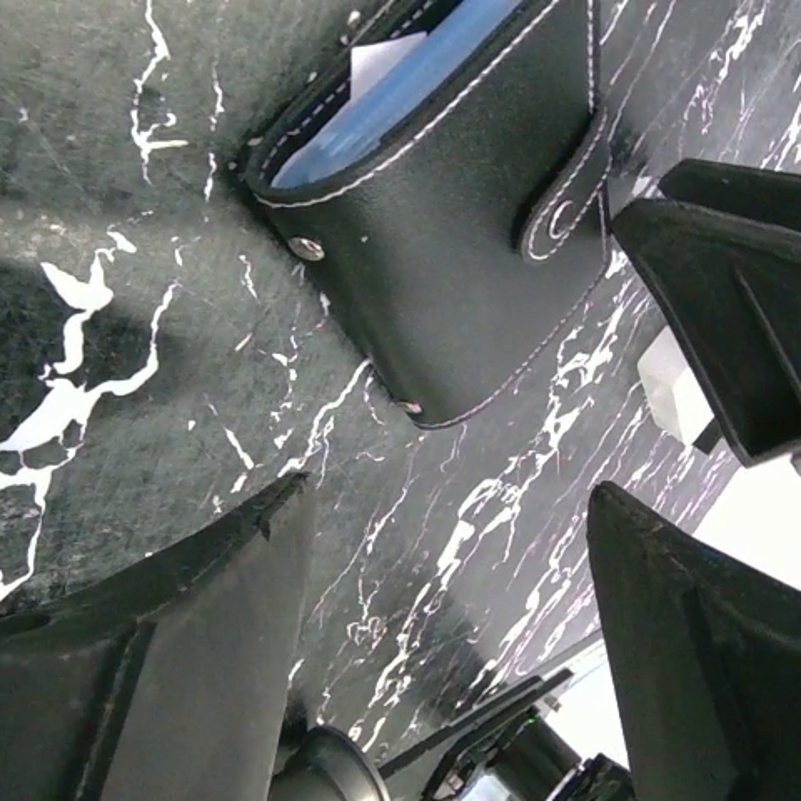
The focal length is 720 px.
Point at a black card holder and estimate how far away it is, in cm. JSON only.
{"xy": [444, 234], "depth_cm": 14.9}
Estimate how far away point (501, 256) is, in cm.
17.1
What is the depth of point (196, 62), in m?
0.116
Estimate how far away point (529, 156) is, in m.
0.155
